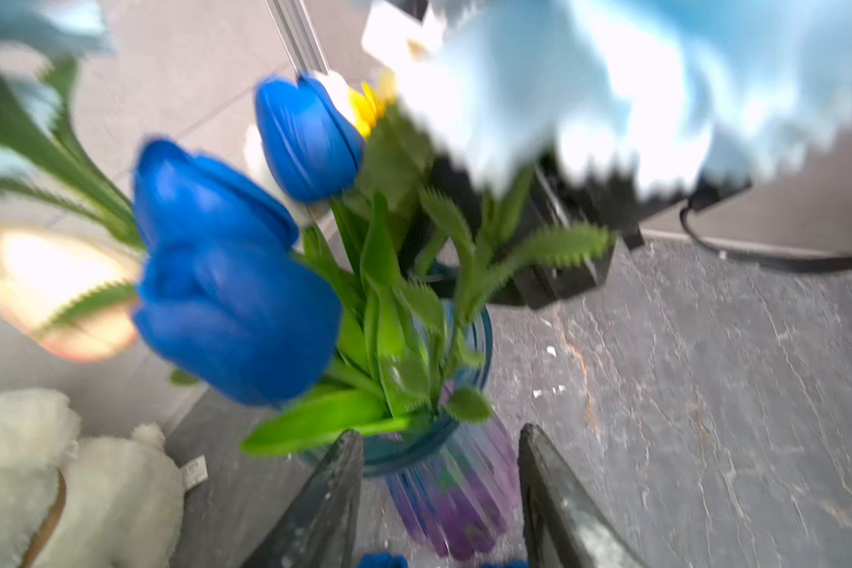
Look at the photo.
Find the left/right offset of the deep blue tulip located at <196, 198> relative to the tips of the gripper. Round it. 6 cm to the left.
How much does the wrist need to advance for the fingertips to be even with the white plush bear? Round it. It's 9 cm.
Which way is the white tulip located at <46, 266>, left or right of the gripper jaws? Left, as far as I can tell.
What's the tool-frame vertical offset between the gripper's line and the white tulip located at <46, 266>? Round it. Just 4 cm up.
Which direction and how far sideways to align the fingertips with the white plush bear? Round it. About 28 cm to the left.
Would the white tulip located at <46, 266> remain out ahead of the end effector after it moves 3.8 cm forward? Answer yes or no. No
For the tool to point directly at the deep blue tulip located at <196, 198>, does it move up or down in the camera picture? It's up.
